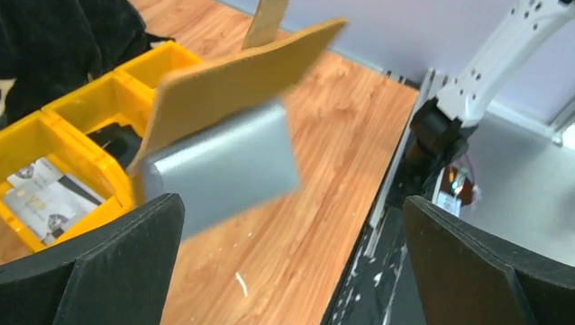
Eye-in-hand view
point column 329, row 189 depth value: 623mm
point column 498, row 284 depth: 77mm
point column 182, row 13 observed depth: 848mm
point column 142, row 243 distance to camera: 114mm
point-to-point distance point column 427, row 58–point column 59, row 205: 766mm
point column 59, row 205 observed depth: 512mm
